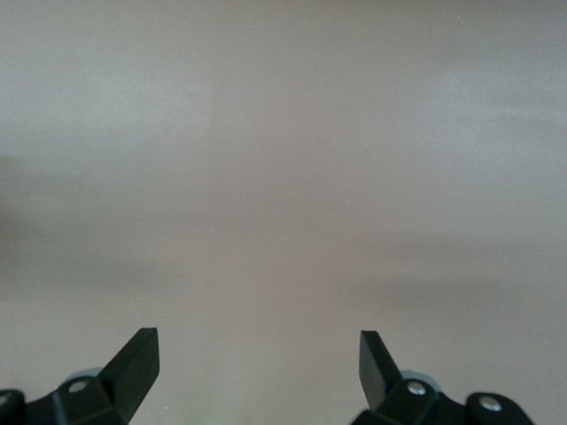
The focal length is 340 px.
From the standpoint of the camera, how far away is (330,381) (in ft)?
1.99

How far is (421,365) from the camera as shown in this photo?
0.60m

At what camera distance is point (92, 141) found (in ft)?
1.80

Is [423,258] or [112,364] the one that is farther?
[423,258]

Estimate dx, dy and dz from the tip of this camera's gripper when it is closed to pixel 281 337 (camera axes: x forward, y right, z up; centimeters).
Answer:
(43.2, 0.3, -15.6)

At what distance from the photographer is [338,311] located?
585 millimetres

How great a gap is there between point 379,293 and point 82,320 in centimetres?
52.0

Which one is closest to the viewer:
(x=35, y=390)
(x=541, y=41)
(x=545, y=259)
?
(x=541, y=41)

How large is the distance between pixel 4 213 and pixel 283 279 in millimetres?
481

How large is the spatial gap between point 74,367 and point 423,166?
2.299 feet

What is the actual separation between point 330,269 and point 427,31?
15.65 inches

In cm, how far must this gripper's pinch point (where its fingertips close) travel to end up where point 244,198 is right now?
40.7

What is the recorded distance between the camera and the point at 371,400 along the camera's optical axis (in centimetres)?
13.0

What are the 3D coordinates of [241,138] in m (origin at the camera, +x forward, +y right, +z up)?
(0.542, -0.070, 0.119)

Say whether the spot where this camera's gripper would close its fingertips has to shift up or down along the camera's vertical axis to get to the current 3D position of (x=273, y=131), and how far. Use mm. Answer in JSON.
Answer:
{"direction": "up", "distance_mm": 189}

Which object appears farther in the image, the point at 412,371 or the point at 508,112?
the point at 412,371

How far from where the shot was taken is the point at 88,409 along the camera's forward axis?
9.7 centimetres

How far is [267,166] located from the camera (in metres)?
0.55

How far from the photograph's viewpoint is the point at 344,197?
55.4 cm

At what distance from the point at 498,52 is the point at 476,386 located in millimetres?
557

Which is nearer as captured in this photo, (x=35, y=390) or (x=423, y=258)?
(x=423, y=258)

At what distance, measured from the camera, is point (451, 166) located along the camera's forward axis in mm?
542

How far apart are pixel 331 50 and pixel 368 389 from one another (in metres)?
0.50

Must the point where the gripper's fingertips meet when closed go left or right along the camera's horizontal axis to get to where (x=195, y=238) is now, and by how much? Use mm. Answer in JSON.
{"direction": "left", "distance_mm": 140}

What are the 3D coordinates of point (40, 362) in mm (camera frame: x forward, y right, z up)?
(614, -444, -269)

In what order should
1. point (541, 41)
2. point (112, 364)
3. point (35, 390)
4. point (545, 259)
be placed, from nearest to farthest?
point (112, 364) < point (541, 41) < point (545, 259) < point (35, 390)

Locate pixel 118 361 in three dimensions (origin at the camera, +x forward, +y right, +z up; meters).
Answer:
(0.119, -0.059, -0.052)
